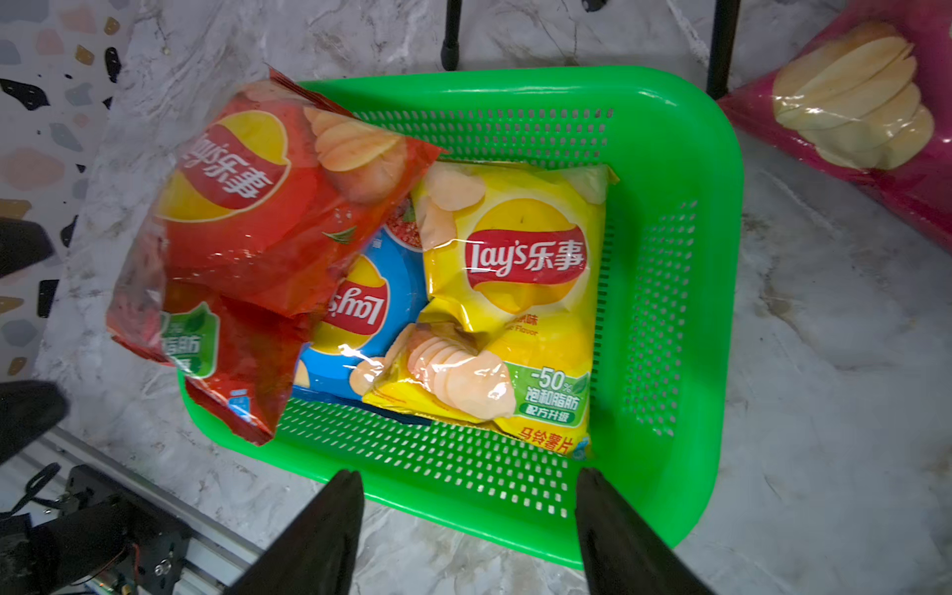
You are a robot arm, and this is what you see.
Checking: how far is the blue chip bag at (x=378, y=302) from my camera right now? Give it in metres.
About 0.254 m.
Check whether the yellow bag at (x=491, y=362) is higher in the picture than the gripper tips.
Yes.
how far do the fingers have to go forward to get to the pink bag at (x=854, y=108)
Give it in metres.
About 0.162 m.
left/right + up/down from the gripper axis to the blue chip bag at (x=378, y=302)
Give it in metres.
0.070 m to the left and 0.030 m down.
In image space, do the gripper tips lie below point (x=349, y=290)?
Yes.
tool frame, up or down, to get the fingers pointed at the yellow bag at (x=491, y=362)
Down.
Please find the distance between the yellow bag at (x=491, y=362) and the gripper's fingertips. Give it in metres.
About 0.113 m.
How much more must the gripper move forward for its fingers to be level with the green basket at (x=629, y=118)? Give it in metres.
About 0.173 m.
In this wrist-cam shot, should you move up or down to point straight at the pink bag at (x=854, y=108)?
Up.
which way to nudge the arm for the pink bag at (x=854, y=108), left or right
Right.
